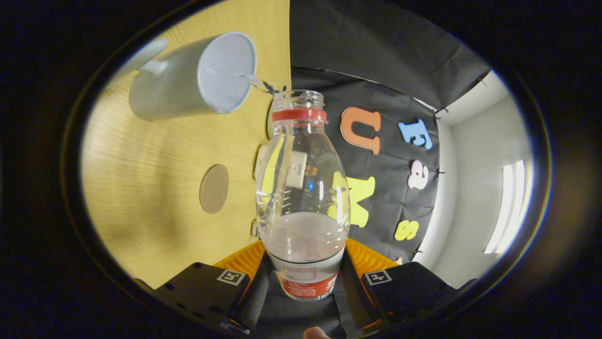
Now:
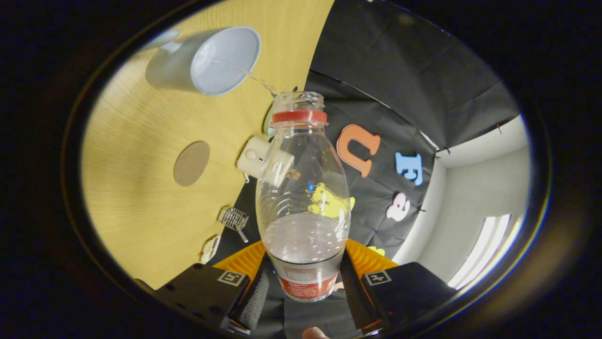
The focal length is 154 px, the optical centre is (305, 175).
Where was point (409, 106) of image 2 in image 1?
[395, 76]
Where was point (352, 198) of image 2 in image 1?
[370, 178]
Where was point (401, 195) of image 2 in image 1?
[417, 162]
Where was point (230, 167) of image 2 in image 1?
[249, 181]
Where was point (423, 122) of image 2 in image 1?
[413, 88]
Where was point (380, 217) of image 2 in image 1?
[403, 189]
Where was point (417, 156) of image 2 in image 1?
[419, 121]
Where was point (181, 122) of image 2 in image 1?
[190, 150]
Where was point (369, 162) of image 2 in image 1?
[377, 138]
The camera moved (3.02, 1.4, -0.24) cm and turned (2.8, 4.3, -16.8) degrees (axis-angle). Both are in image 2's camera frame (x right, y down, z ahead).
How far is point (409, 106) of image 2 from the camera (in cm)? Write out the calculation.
Match in image 1: (395, 76)
Lens distortion: too large to triangulate
Depth ≈ 85.7 cm
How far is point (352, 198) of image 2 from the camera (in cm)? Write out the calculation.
Match in image 1: (370, 178)
Lens distortion: small
Corrected for the turn = (370, 178) rotated by (-2.8, -4.3, 16.8) degrees = (353, 202)
Disparity in y = 202 − 198 = 4 px, too small to triangulate
Depth ≈ 92.7 cm
